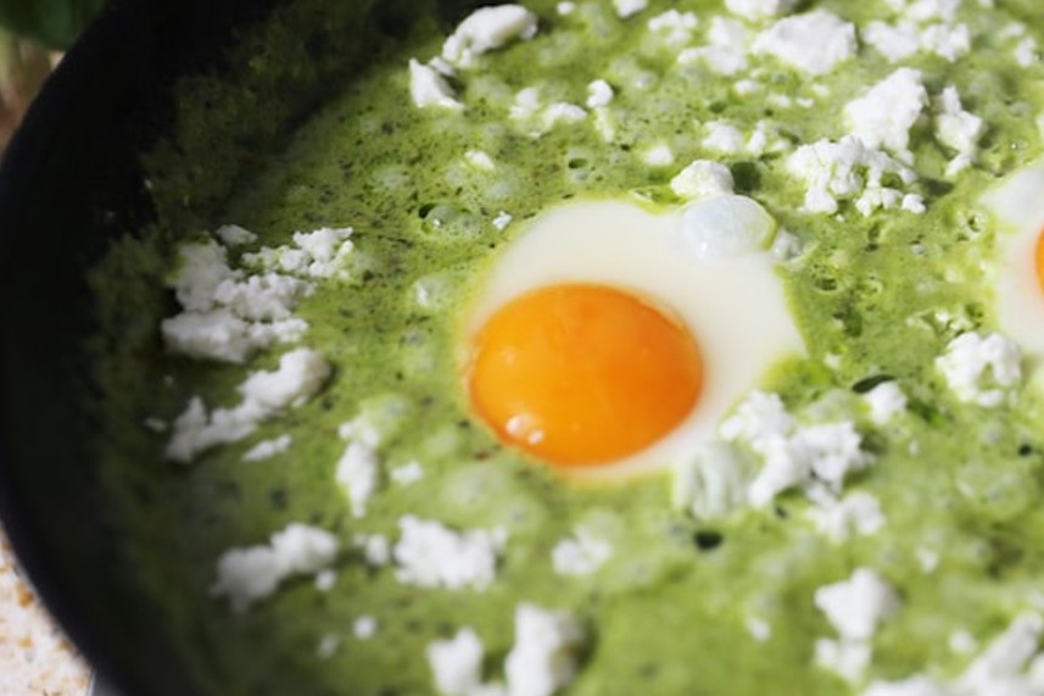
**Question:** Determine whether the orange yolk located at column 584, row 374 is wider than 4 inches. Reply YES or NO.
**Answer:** NO

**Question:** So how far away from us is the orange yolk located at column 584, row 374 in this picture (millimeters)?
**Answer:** About 467 millimeters

